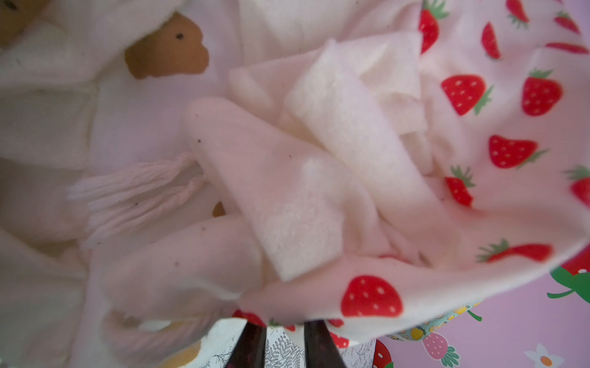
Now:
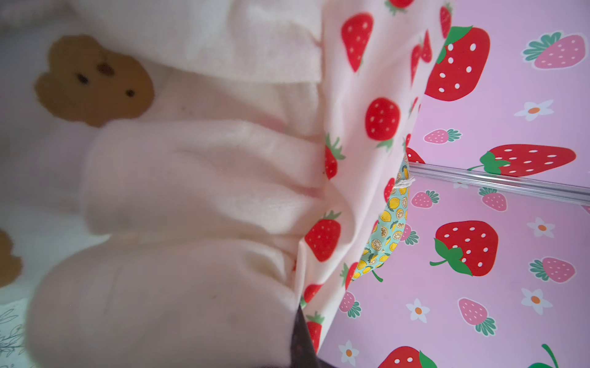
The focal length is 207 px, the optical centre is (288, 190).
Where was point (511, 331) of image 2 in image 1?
out of view
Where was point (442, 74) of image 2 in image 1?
hidden
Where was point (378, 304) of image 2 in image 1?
[482, 351]
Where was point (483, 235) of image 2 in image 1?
out of view
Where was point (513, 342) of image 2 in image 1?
out of view
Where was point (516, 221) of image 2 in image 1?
out of view
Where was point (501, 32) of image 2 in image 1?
out of view
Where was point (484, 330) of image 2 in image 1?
out of view
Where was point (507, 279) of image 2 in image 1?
out of view
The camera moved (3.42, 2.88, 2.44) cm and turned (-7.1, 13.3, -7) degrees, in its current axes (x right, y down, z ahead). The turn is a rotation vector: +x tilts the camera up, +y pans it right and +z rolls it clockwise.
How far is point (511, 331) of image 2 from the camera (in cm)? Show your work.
In image 1: out of view, so can't triangulate
Estimated depth: about 56.9 cm
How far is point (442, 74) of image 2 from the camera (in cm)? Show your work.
In image 1: hidden, so can't triangulate
Estimated depth: about 51.2 cm
